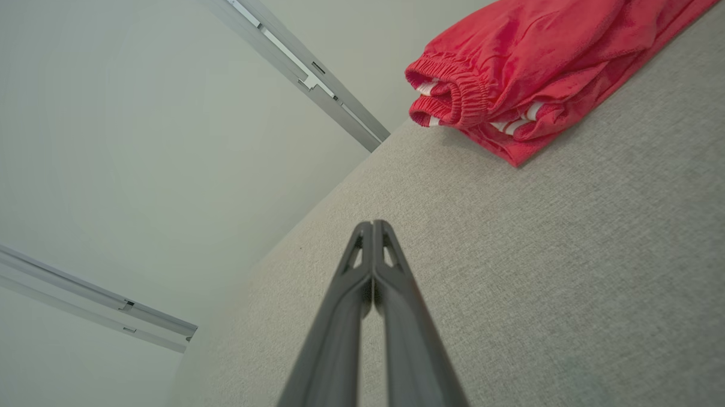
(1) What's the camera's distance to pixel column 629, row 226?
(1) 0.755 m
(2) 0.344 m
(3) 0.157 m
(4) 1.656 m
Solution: (3) 0.157 m
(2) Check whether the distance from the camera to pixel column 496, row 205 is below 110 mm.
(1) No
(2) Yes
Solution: (1) No
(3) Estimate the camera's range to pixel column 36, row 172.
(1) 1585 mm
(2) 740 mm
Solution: (2) 740 mm
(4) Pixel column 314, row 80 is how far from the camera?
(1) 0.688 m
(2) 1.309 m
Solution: (1) 0.688 m
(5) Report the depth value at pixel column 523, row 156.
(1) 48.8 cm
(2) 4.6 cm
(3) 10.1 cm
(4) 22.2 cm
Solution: (4) 22.2 cm
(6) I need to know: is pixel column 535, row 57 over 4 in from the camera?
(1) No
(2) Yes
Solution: (2) Yes
